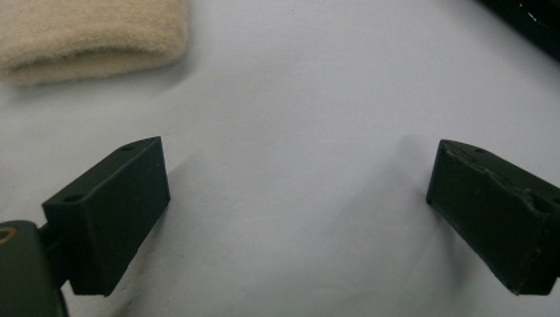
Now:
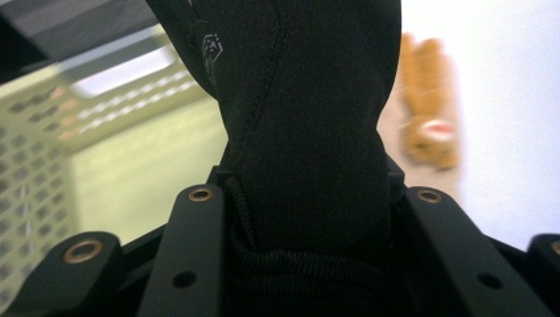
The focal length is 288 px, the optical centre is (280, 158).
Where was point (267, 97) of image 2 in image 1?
out of view
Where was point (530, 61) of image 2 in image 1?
out of view
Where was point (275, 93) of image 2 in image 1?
out of view
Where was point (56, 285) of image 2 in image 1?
on the gripper
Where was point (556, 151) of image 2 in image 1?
out of view
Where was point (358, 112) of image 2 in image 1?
moved
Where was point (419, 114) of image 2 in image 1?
out of view
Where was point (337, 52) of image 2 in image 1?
out of view
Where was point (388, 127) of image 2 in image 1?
out of view
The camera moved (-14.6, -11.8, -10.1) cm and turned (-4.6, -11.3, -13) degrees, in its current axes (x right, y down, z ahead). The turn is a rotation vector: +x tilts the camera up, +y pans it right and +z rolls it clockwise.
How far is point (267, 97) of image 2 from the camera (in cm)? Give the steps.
Same point in image 1: out of view, so can't triangulate
Estimated depth ≈ 7.6 cm
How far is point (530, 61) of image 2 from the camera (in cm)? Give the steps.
Same point in image 1: out of view, so can't triangulate
Estimated depth ≈ 27.2 cm
